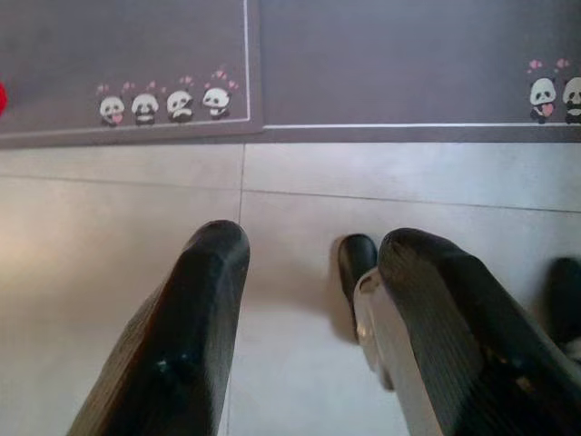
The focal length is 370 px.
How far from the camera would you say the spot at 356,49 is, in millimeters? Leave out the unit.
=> 598
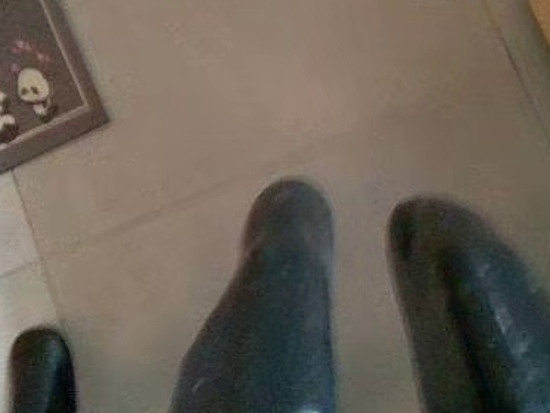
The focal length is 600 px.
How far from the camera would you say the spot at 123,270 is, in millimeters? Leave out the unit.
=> 655
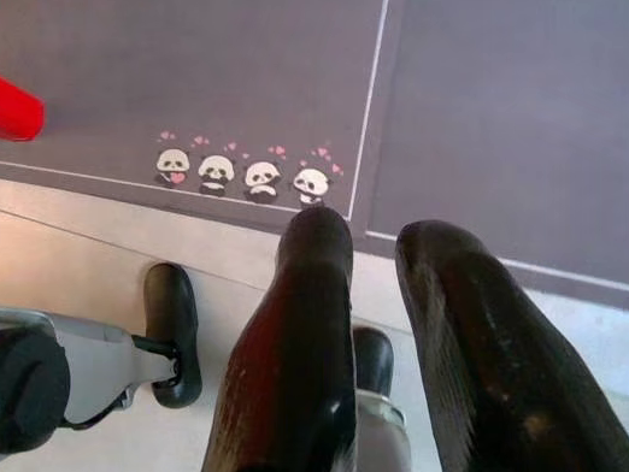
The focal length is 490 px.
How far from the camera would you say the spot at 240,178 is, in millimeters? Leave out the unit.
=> 641
